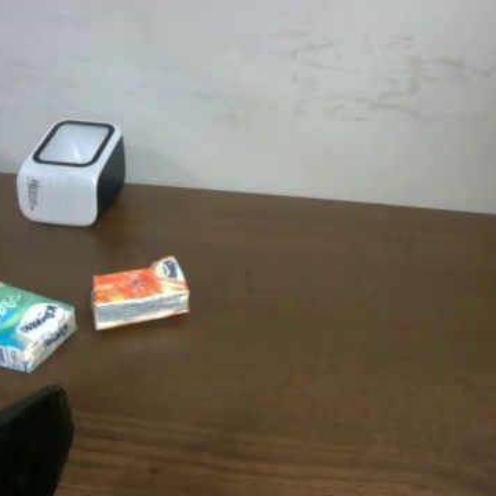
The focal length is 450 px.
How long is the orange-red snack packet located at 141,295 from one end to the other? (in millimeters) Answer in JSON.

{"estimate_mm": 73}

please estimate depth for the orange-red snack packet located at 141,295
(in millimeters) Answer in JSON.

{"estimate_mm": 356}

